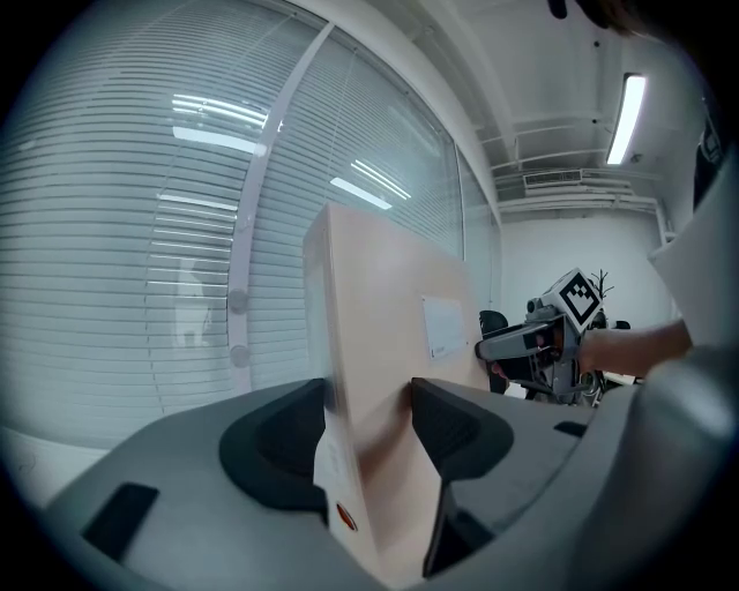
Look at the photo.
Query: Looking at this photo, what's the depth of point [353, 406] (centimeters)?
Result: 8.3
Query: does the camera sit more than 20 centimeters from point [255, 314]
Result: yes
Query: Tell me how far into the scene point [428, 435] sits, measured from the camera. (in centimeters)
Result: 7.5
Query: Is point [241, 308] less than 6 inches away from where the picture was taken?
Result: no
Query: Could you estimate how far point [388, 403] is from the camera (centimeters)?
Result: 9.5
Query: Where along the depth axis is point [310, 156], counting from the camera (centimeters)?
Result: 34.7
